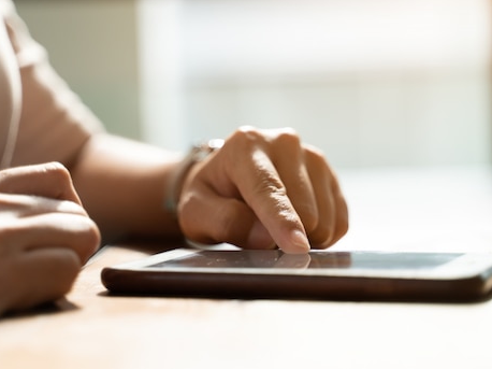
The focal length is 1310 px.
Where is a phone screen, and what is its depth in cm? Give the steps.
Pixel: (306, 259)
Edges: (149, 266), (459, 255)
Size in pixels = sqrt((459 - 149)^2 + (266 - 255)^2) = 310 px
Physical size: about 11.6 cm
Distance = focal length * physical size / size in pixels = 1310 * 11.6 / 310 = 49.0 cm
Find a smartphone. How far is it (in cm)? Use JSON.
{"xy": [314, 274], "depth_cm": 45.8}
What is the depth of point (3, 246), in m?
0.447
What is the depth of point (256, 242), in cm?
59.0
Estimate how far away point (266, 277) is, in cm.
45.9
